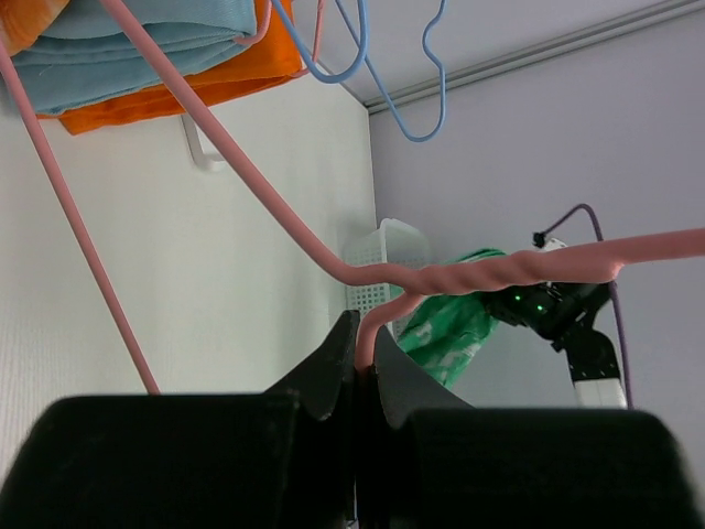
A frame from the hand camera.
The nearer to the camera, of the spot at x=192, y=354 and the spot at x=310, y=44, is the spot at x=192, y=354.
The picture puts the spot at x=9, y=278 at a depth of 34 cm.
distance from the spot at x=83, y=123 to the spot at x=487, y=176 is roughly 77 cm
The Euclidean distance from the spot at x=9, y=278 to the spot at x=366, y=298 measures 54 cm.
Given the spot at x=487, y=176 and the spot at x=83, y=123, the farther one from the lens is the spot at x=487, y=176.
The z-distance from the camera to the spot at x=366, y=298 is 79 cm.
